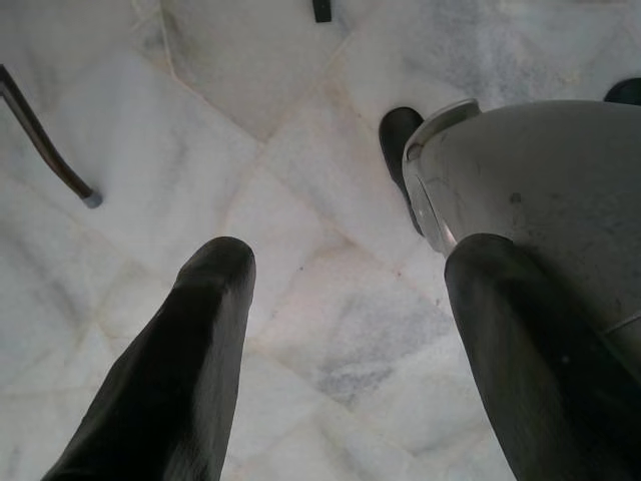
What's the 3D distance point [118, 263] to point [434, 438]?

Close to 59.3 cm.

how far between point [211, 75] and point [88, 208]

Roughly 28.6 cm.

Is point [213, 42] in front of point [434, 438], as seen from the camera? Reply YES or NO.

YES.

